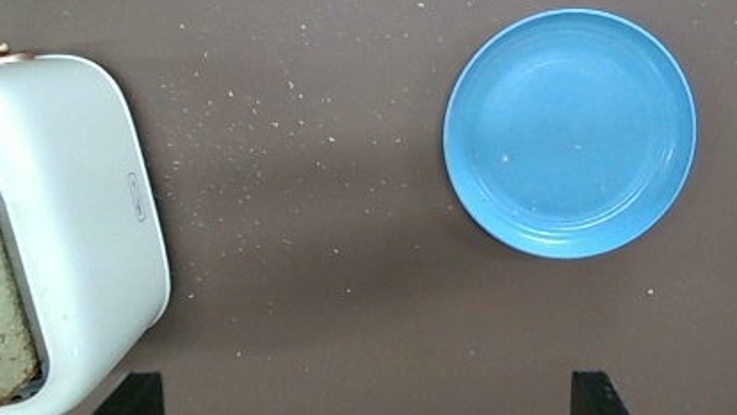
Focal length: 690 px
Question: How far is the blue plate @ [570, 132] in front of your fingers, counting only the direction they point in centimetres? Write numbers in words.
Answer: thirty-nine centimetres

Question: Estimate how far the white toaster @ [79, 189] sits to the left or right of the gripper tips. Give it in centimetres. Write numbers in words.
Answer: twenty centimetres to the left

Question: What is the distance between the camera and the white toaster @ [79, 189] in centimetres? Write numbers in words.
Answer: forty-three centimetres

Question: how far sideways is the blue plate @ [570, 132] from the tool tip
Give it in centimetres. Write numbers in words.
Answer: fourteen centimetres to the right

